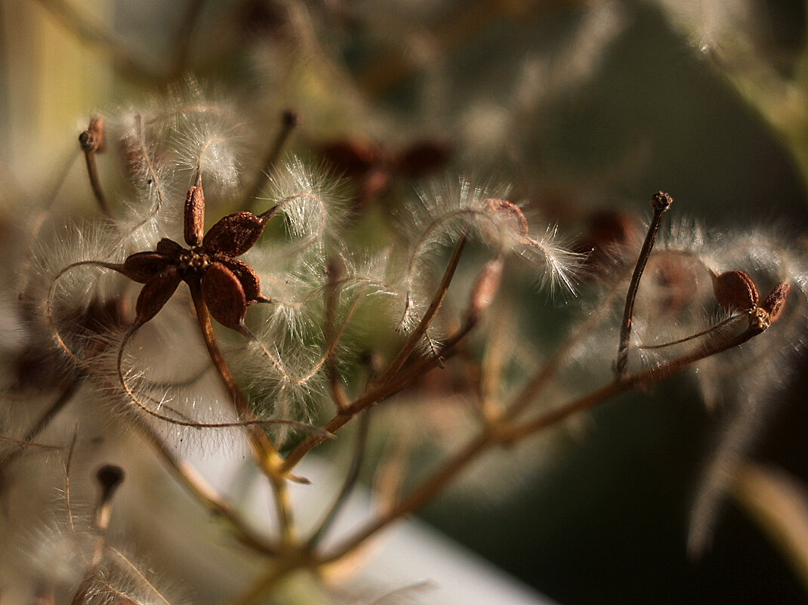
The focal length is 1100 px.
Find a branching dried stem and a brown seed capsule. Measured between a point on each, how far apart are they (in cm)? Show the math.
Branching dried stem: pixel (522, 433), depth: about 12.8 cm
Brown seed capsule: pixel (223, 295), depth: about 10.2 cm
Gap in the image plane: about 3.4 cm
Depth gap = 12.8 - 10.2 = 2.6 cm
Straight-line distance = sqrt(gap in the image plane^2 + depth gap^2) = sqrt(3.4^2 + 2.6^2) = 4.3 cm
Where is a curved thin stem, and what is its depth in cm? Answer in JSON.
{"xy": [244, 410], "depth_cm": 10.8}
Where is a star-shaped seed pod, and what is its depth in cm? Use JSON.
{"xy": [200, 264], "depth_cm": 10.4}
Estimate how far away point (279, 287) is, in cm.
11.5
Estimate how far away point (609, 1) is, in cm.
15.4
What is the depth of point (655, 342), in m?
0.115
